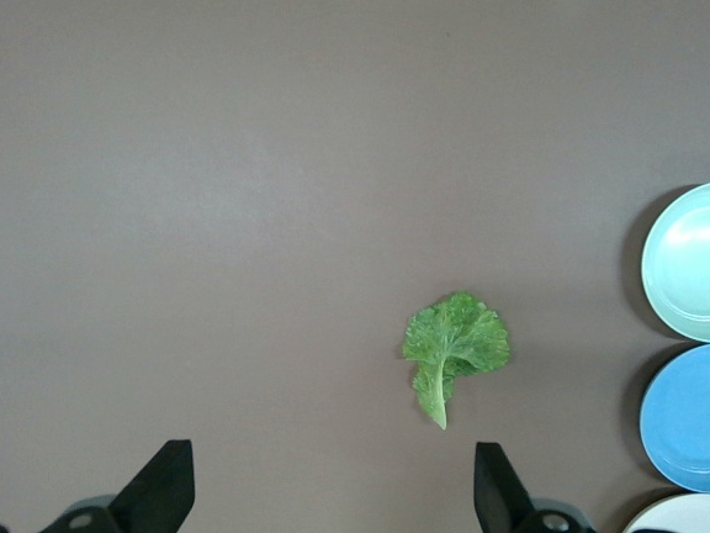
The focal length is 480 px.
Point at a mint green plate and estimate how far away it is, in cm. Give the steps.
Pixel: (698, 256)
Edges: (697, 188), (697, 339)
Apparent span = 339 - 188 = 151 px
Physical span ~ 18.7 cm
Depth = focal length * physical span / apparent span = 480 * 18.7 / 151 = 59.4 cm
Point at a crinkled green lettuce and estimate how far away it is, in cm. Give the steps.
Pixel: (456, 338)
Edges: (414, 387), (488, 309)
Apparent span = sqrt((488 - 414)**2 + (387 - 309)**2) = 108 px
Physical span ~ 13.9 cm
Depth = focal length * physical span / apparent span = 480 * 13.9 / 108 = 61.8 cm
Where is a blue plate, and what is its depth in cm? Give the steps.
Pixel: (698, 406)
Edges: (697, 348), (697, 490)
Apparent span = 490 - 348 = 142 px
Physical span ~ 18.7 cm
Depth = focal length * physical span / apparent span = 480 * 18.7 / 142 = 63.2 cm
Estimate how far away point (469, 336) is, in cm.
60.3
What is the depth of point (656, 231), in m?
0.582
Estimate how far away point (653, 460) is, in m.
0.610
